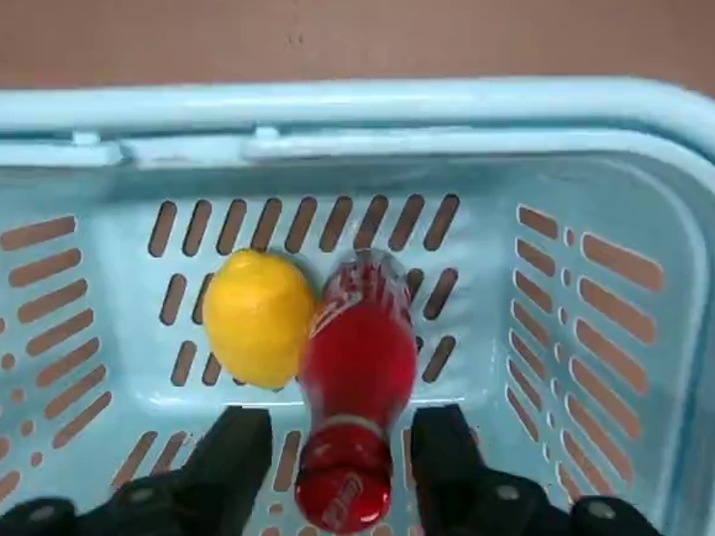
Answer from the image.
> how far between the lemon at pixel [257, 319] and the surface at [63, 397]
About 12.3cm.
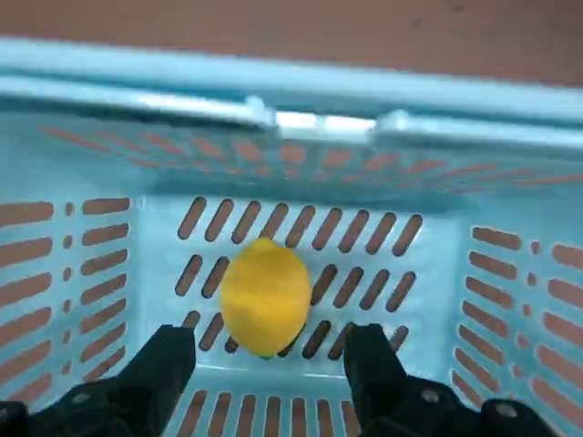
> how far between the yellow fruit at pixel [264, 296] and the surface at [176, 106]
About 15.6cm.
